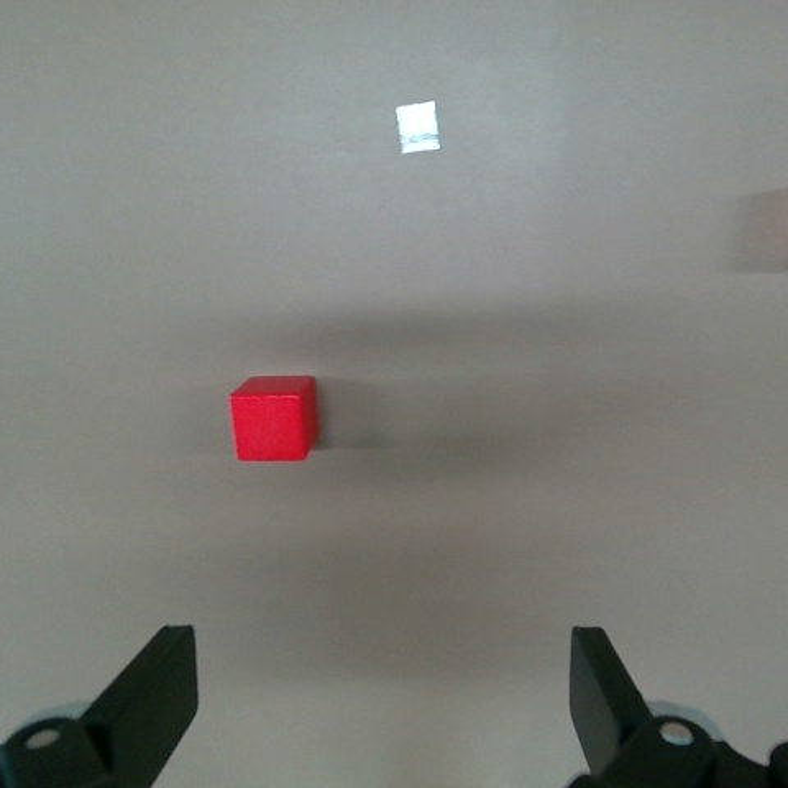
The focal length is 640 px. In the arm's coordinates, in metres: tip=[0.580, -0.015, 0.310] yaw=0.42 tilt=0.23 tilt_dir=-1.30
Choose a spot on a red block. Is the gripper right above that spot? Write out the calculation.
Red block: pixel (273, 409)
Where the gripper would land: (424, 352)
Gap right in the picture ≈ -0.100 m
Gap up in the picture ≈ -0.024 m
Picture right, in the arm's axes = (cos(yaw), sin(yaw)) = (cos(0.42), sin(0.42)) = (0.913, 0.408)
Picture up, in the arm's axes = (-sin(yaw), cos(yaw)) = (-0.408, 0.913)
Move = gap right · picture right + gap up · picture up = -0.100 · (0.913, 0.408) + (-0.024) · (-0.408, 0.913) = (-0.082, -0.063) m
Target = tip + move = (0.580, -0.015) + (-0.082, -0.063) = (0.498, -0.078) m
Length of the move = √((-0.082)² + (-0.063)²) = 0.103 m
Lined up (within 0.02 m)? 0.103 ≥ 0.02, so no
